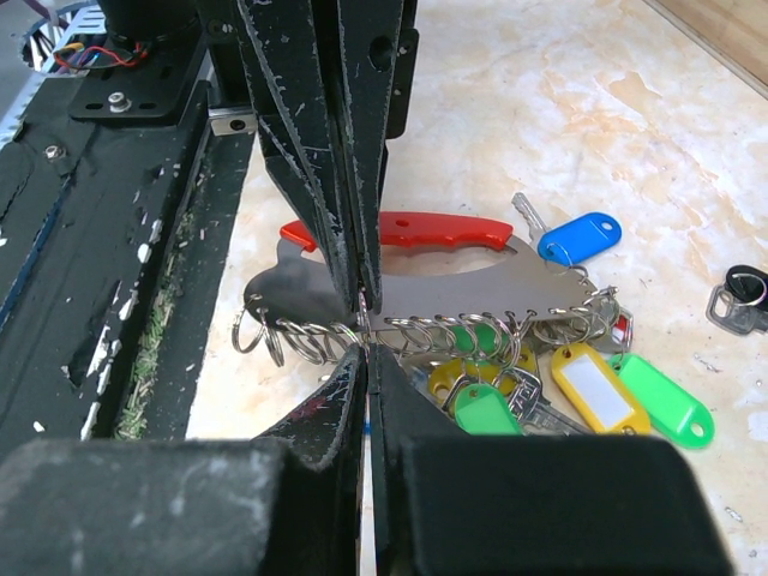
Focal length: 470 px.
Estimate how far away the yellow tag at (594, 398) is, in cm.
20.8
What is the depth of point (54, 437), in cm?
20.0
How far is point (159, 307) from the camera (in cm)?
25.2
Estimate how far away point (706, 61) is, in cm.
31.5
